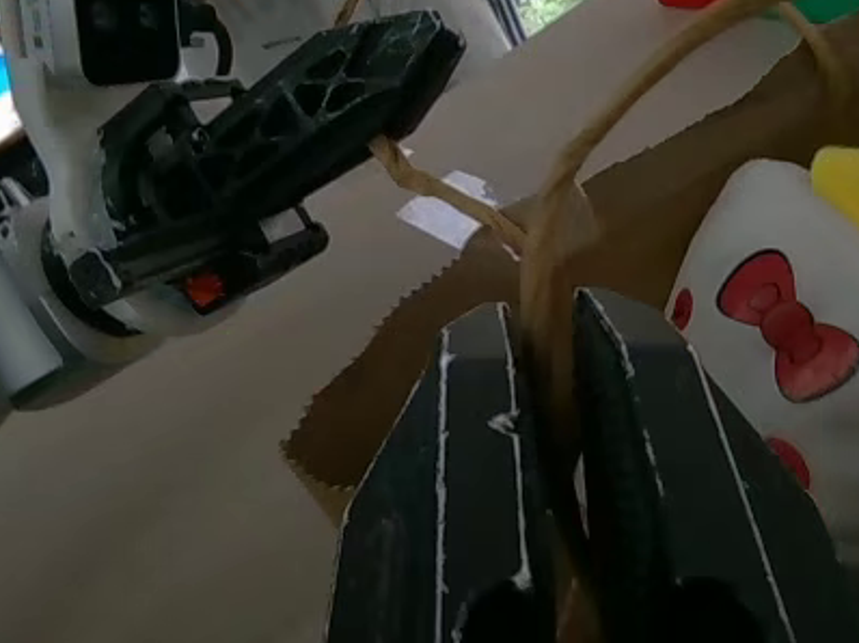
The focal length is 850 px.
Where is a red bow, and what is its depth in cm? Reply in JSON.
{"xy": [816, 354], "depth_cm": 17.5}
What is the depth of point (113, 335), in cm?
27.4
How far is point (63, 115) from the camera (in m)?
0.23
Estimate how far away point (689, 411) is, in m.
0.07
